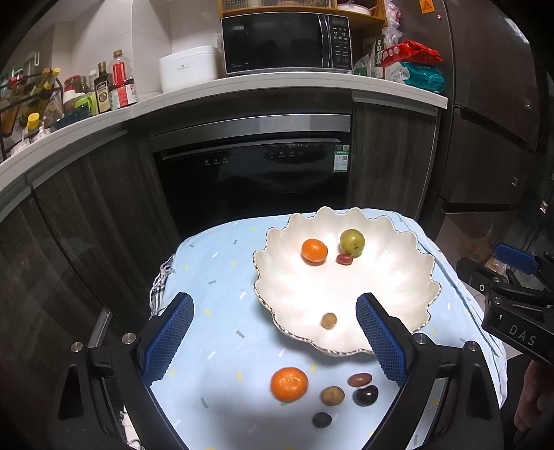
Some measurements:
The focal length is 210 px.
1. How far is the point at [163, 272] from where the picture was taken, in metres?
0.379 metres.
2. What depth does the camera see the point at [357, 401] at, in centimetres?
Around 18.0 centimetres.
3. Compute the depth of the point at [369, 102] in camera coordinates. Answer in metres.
Roughly 0.461 metres.
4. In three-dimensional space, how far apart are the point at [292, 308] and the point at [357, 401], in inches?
I'd say 6.5 inches.
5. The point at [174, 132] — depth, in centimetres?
Approximately 50.5 centimetres.
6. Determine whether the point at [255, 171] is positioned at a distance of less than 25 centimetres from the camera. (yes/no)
No
